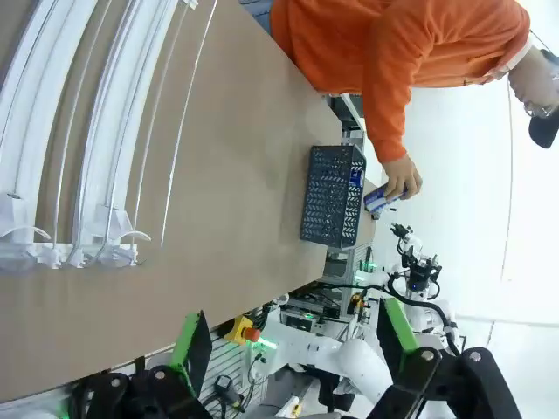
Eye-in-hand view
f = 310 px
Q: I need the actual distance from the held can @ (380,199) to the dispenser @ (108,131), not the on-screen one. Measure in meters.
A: 0.608
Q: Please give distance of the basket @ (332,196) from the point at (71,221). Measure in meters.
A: 0.674
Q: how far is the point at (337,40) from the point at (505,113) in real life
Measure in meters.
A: 4.576
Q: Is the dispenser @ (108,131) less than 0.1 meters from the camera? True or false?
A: false
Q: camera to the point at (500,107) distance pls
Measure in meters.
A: 3.774
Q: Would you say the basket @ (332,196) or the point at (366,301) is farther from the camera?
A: point at (366,301)
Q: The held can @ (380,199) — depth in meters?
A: 0.736
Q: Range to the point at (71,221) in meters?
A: 0.280
